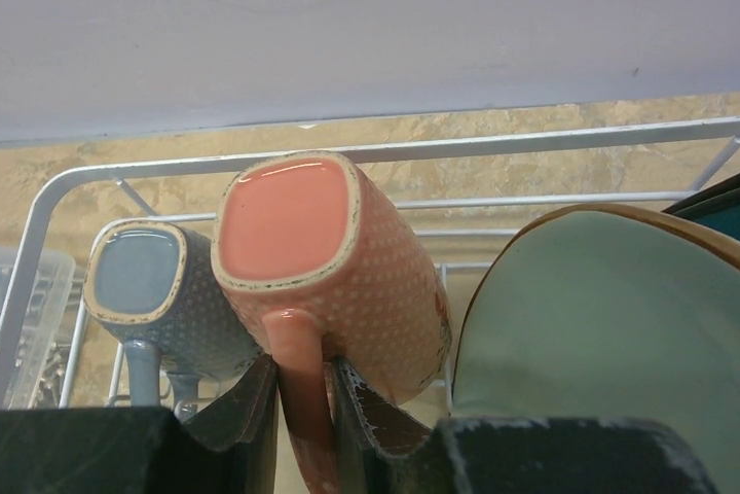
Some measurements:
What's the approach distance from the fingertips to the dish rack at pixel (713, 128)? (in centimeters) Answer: Around 5.4 centimeters.
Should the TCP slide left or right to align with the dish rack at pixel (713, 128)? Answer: Right.
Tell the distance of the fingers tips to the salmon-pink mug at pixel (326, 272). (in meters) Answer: Around 0.040 meters.
